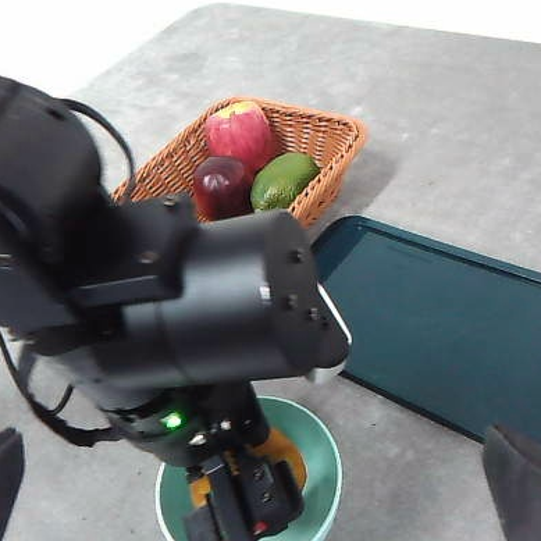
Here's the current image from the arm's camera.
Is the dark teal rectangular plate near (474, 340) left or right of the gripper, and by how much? It's 17.2 cm to the right.
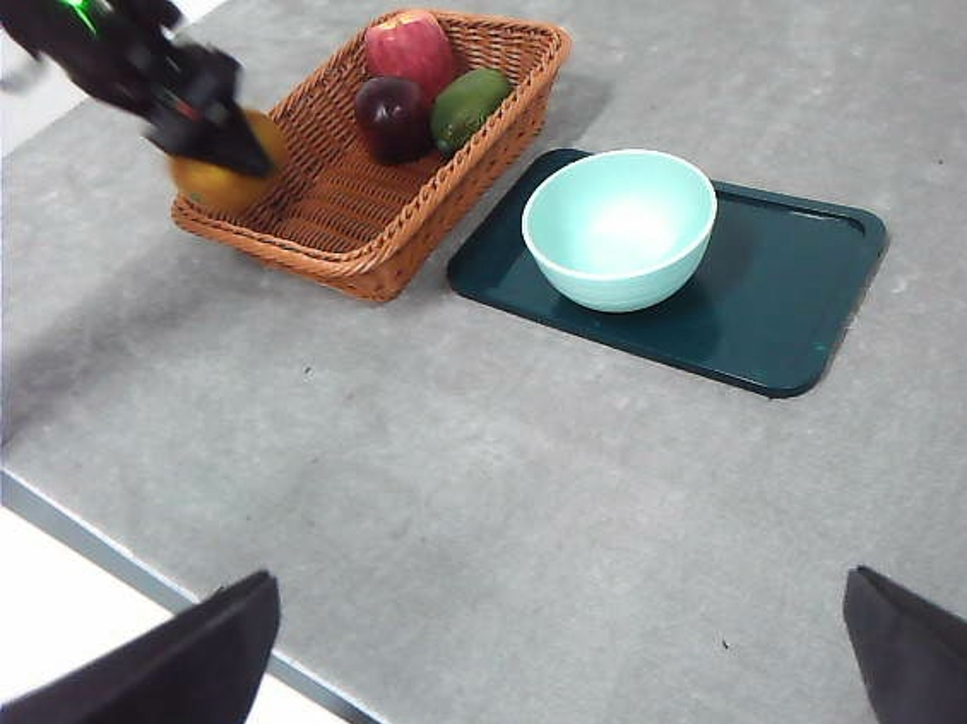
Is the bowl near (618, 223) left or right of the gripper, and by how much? It's 3.9 cm to the right.
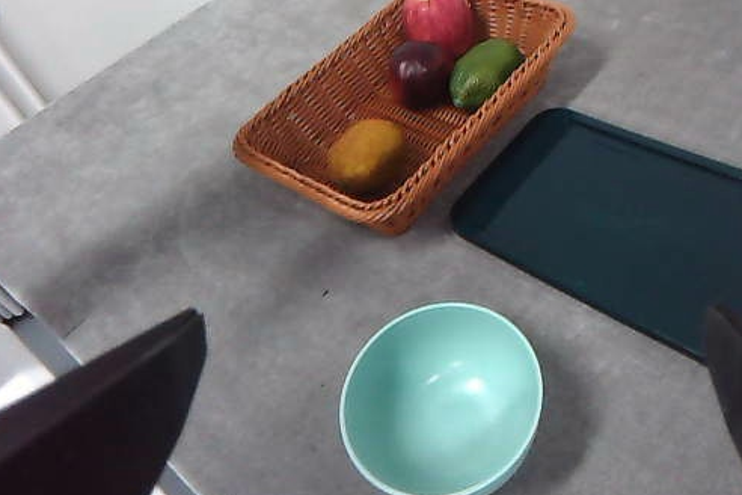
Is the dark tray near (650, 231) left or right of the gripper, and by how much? It's 14.7 cm to the right.
